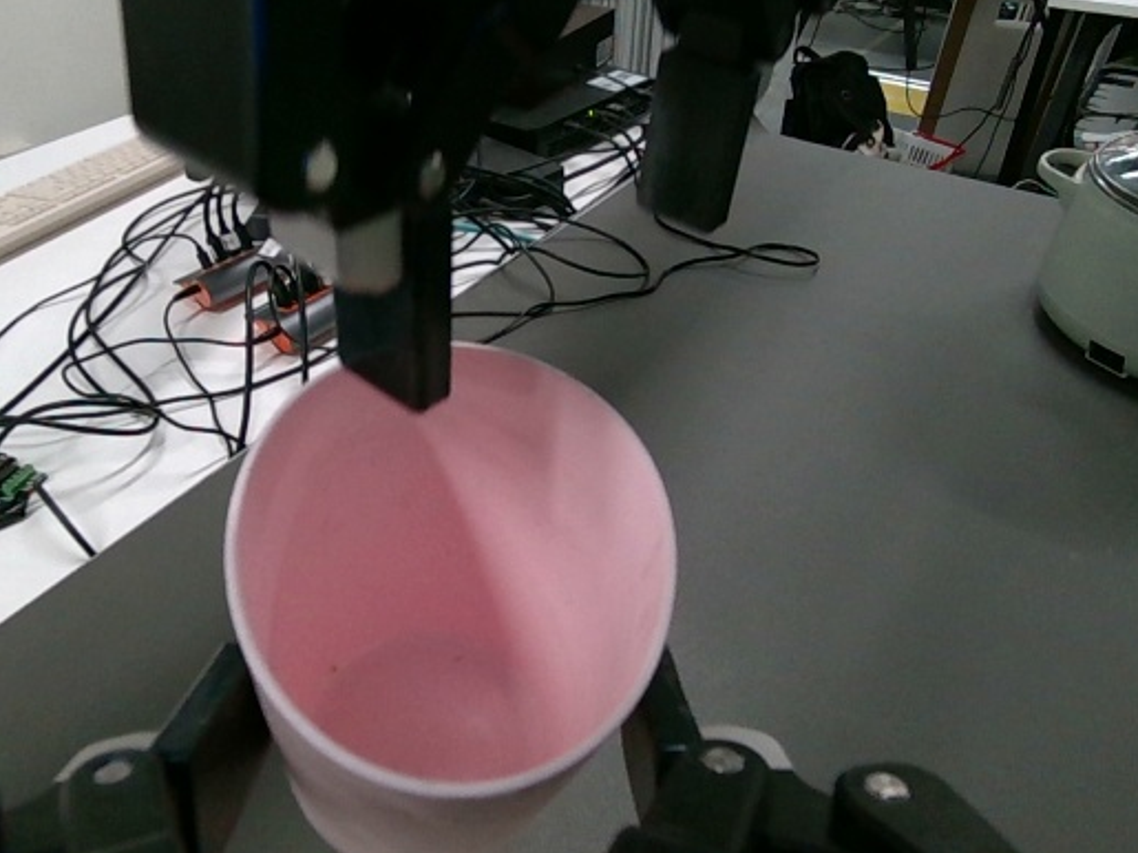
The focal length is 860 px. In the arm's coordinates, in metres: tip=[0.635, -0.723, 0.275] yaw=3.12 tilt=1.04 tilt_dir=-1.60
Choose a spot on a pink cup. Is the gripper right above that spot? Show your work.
Pink cup: pixel (451, 575)
Where the gripper would land: (451, 770)
Gap right in the picture ≈ 0.001 m
Gap up in the picture ≈ 0.028 m
Picture right, in the arm's axes = (cos(yaw), sin(yaw)) = (cos(3.12), sin(3.12)) = (-1.000, 0.022)
Picture up, in the arm's axes = (-sin(yaw), cos(yaw)) = (-0.022, -1.000)
Move = gap right * picture right + gap up * picture up = 0.001 * (-1.000, 0.022) + 0.028 * (-0.022, -1.000) = (-0.002, -0.028) m
Goal = tip + move = (0.635, -0.723) + (-0.002, -0.028) = (0.633, -0.751) m
Distance to move = sqrt((-0.002)^2 + (-0.028)^2) = 0.028 m
Lined up (within 0.02 m)? 0.028 >= 0.02, so no
